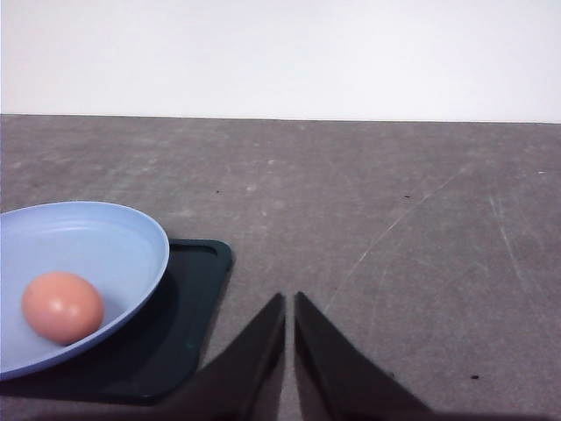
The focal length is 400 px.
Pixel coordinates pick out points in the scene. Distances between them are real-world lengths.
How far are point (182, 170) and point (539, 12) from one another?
0.602 m

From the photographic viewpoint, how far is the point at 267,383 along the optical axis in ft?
0.257

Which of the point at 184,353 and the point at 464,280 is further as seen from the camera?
the point at 464,280

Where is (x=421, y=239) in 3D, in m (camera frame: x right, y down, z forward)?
(0.132, 0.030, 0.394)

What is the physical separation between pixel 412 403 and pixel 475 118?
74.3 cm

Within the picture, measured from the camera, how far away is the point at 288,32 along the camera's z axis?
0.661 meters

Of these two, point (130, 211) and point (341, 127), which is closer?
point (130, 211)

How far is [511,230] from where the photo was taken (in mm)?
409

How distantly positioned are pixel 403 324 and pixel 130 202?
0.331 m

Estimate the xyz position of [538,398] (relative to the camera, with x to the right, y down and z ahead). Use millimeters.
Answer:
(155, 117, 244)

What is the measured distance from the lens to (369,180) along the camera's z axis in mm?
513

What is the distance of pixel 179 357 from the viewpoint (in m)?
0.267

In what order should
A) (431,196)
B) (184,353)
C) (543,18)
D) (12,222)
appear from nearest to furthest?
(184,353), (12,222), (431,196), (543,18)

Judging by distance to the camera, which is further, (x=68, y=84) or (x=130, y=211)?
(x=68, y=84)

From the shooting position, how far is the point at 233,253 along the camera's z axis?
0.374 m

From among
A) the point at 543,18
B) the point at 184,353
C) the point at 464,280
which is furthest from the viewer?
the point at 543,18

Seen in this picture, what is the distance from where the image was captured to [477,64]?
66.7cm

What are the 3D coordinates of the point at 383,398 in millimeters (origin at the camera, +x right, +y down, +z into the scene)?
(17, 33, 69)

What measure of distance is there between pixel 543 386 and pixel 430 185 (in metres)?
0.287

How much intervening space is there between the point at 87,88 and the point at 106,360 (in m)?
0.620

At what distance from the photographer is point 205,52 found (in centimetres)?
68.7

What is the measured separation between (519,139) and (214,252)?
0.545 meters

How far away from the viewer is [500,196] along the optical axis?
473 millimetres
